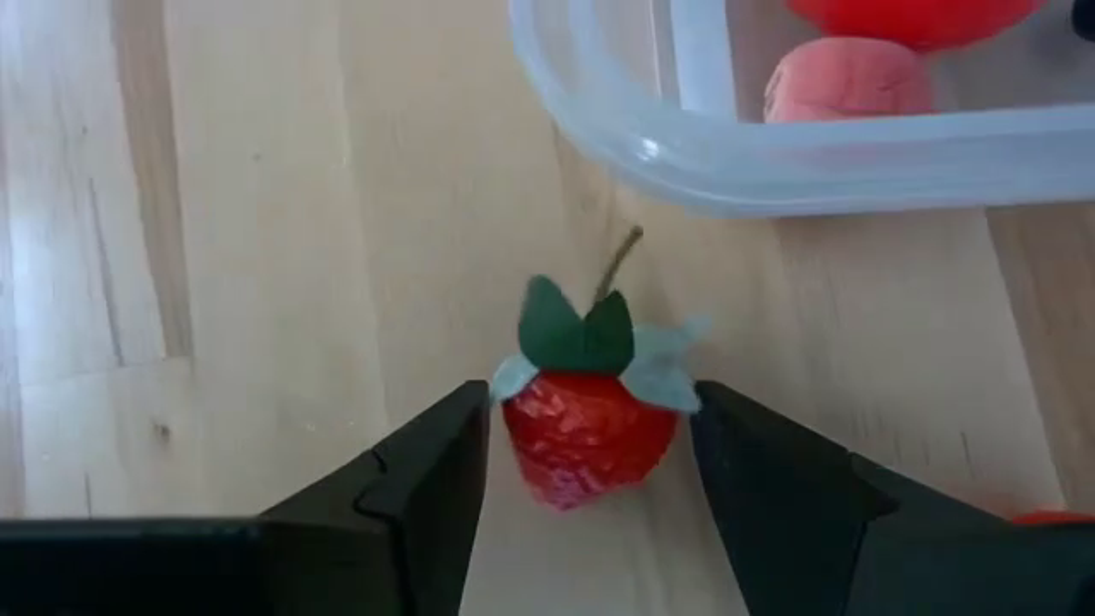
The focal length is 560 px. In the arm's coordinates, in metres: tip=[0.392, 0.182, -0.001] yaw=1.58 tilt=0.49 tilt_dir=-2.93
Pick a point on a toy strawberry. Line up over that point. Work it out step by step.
Toy strawberry: at (591, 390)
Where the gripper would land: (603, 409)
Error right in the image ≈ -0.002 m
Error up in the image ≈ 0.004 m
Image right, in the arm's axes = (cos(yaw), sin(yaw)) = (cos(1.58), sin(1.58)) = (-0.009, 1.000)
Image up, in the arm's axes = (-sin(yaw), cos(yaw)) = (-1.000, -0.009)
Move = error right × image right + error up × image up = -0.002 × (-0.009, 1.000) + 0.004 × (-1.000, -0.009) = (-0.004, -0.002) m
Goal = tip + move = (0.392, 0.182) + (-0.004, -0.002) = (0.388, 0.180) m
Length of the move = √((-0.004)² + (-0.002)²) = 0.004 m
Lined up before moving (within 0.02 m)? 0.004 < 0.02, so yes
